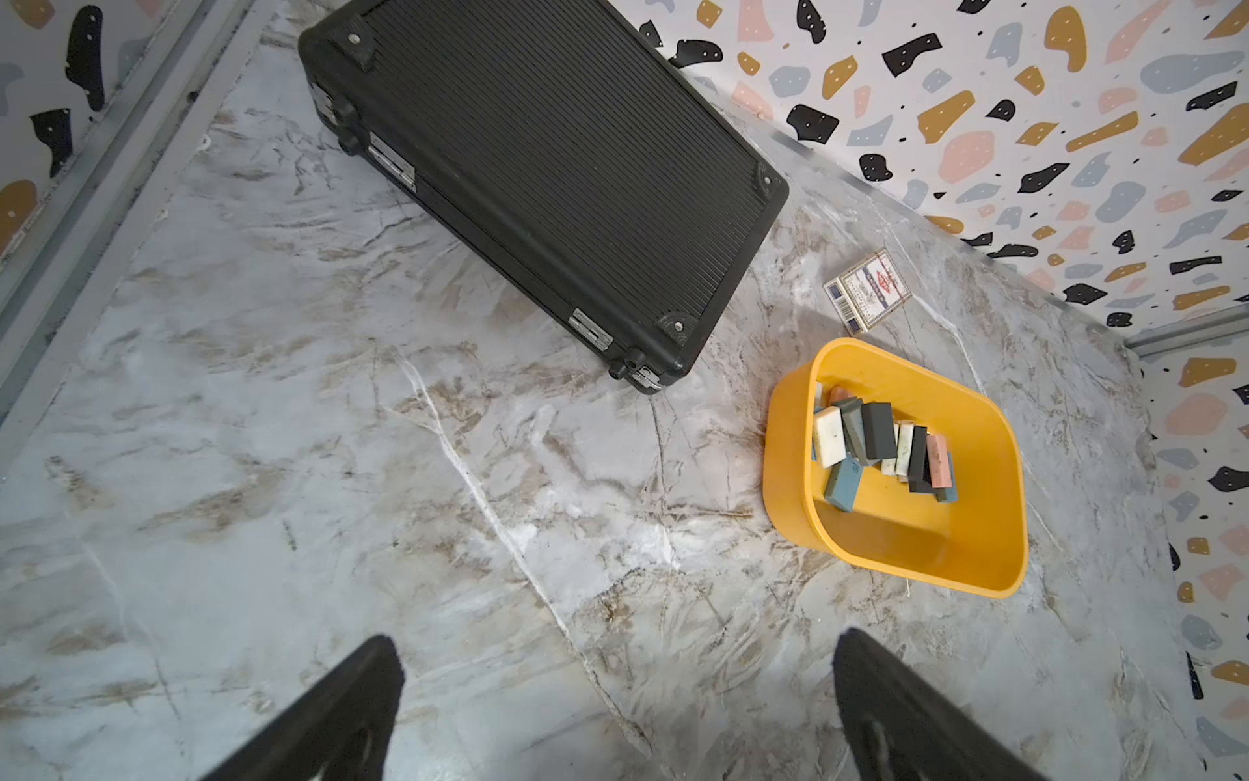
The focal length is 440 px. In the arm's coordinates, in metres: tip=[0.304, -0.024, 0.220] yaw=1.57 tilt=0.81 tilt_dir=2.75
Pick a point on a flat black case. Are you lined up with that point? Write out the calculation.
Flat black case: pixel (553, 169)
Spot straight below the gripper: (498, 574)
Offset right in the picture ≈ 0.012 m
Offset up in the picture ≈ 0.240 m
Picture right, in the arm's axes = (cos(yaw), sin(yaw)) = (cos(1.57), sin(1.57)) = (0.001, 1.000)
Picture up, in the arm's axes = (-sin(yaw), cos(yaw)) = (-1.000, 0.001)
Move = offset right × picture right + offset up × picture up = 0.012 × (0.001, 1.000) + 0.240 × (-1.000, 0.001) = (-0.240, 0.012) m
Target = tip + move = (0.304, -0.024) + (-0.240, 0.012) = (0.064, -0.012) m
Length of the move = √((-0.240)² + 0.012²) = 0.240 m
Lined up (within 0.02 m)? 0.240 ≥ 0.02, so no
